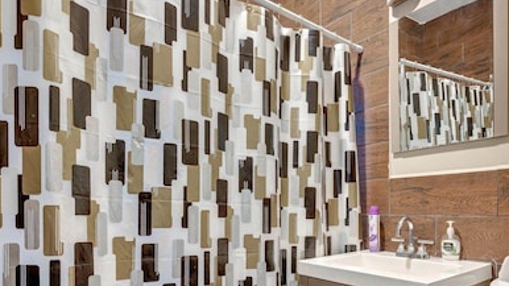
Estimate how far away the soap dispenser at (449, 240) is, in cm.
140.0
